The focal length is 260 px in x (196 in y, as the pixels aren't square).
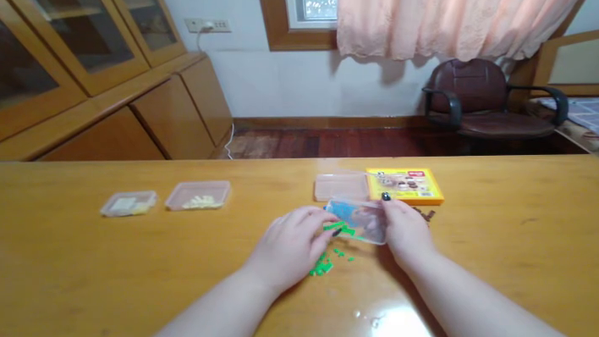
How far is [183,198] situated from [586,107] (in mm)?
1879

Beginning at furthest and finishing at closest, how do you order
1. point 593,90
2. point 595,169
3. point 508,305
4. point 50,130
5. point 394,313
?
point 593,90 > point 50,130 > point 595,169 > point 394,313 > point 508,305

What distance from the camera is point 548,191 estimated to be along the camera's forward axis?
448 millimetres

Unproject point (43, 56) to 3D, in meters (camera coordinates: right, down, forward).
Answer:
(-0.746, -0.443, 0.819)

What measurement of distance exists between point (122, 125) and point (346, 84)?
1220 mm

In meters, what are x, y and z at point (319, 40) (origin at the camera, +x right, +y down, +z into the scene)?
(0.111, -0.967, 1.384)

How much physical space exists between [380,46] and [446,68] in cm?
41.8

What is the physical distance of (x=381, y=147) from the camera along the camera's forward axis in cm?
163.4

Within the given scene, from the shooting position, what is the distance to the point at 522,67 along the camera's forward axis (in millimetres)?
1304

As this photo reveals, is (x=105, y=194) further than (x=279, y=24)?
No

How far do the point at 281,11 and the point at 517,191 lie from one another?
148.6 centimetres

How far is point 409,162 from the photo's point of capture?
0.543 m

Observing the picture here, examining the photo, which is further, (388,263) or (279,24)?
(279,24)

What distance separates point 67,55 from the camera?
2.880ft

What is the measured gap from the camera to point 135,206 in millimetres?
511

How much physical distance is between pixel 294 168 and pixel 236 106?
1522mm

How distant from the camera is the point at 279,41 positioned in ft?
4.643

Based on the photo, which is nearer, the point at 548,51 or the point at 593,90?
the point at 548,51

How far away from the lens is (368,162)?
559mm

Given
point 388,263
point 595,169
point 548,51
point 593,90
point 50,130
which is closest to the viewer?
point 388,263

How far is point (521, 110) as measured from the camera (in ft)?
4.531

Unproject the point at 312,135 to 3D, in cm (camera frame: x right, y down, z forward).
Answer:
(9.1, -31.6, 184.6)

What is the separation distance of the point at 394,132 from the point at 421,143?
224 millimetres
